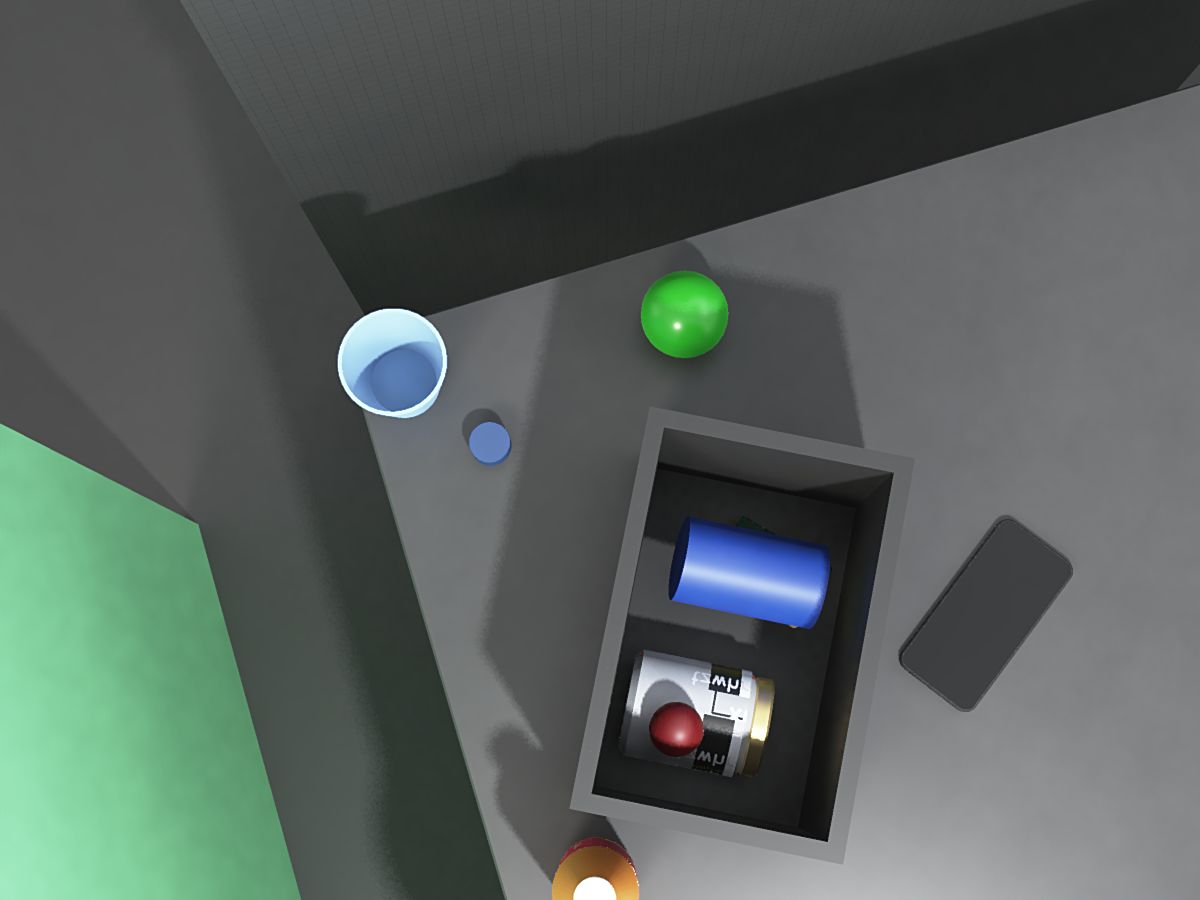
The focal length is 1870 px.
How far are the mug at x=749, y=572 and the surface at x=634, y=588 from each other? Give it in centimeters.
16
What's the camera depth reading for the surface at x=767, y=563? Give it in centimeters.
146
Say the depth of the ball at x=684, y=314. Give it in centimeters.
155
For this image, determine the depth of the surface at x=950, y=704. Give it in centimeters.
157
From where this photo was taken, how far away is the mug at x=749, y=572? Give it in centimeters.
145
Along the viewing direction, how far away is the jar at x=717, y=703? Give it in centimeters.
148
